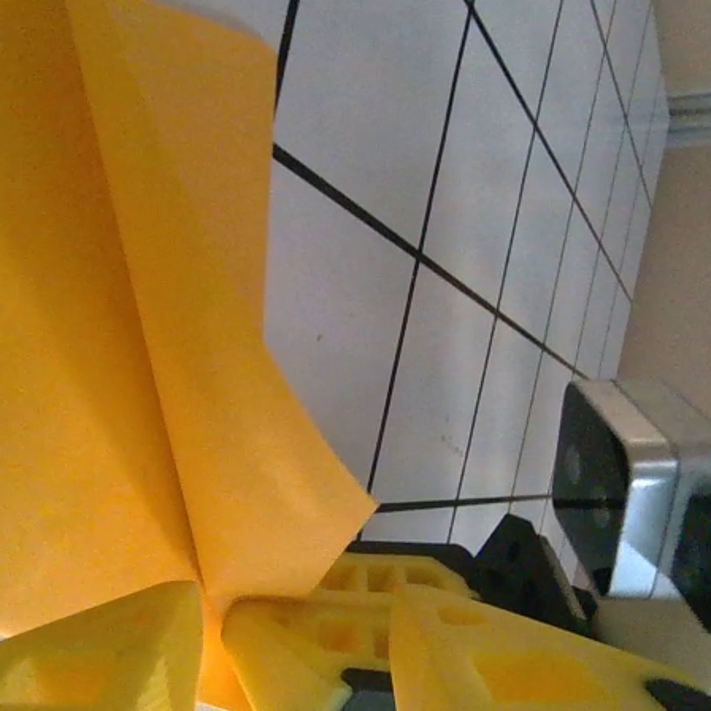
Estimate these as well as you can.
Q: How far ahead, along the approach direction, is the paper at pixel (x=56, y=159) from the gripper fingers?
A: 5.5 cm
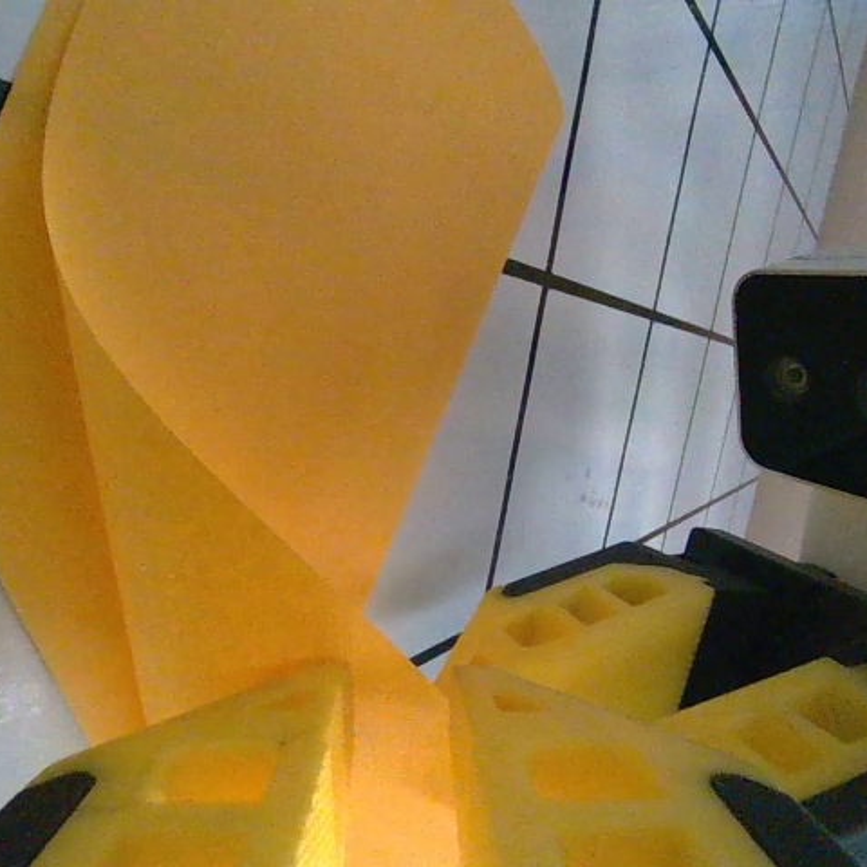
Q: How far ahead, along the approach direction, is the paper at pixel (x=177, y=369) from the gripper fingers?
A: 2.7 cm
